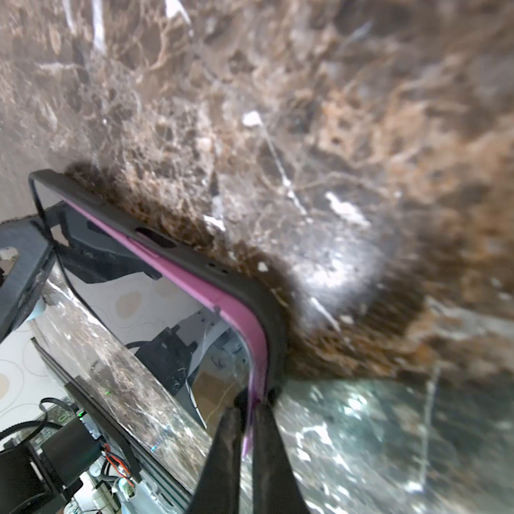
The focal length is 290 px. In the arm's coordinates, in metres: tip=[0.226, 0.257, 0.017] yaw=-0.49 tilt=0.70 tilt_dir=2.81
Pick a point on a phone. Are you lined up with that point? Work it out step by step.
Phone: pixel (195, 318)
Where the gripper would land, going straight down: (270, 387)
Offset right in the image: about -0.027 m
Offset up in the image: about 0.022 m
Image right, in the arm's axes = (cos(yaw), sin(yaw)) = (cos(-0.49), sin(-0.49)) = (0.882, -0.471)
Image up, in the arm's axes = (-sin(yaw), cos(yaw)) = (0.471, 0.882)
Move = offset right * image right + offset up * image up = -0.027 * (0.882, -0.471) + 0.022 * (0.471, 0.882) = (-0.013, 0.032) m
Goal = tip + move = (0.226, 0.257) + (-0.013, 0.032) = (0.213, 0.289) m
Distance to move = sqrt((-0.013)^2 + 0.032^2) = 0.035 m
Lined up (within 0.02 m)? 0.035 >= 0.02, so no
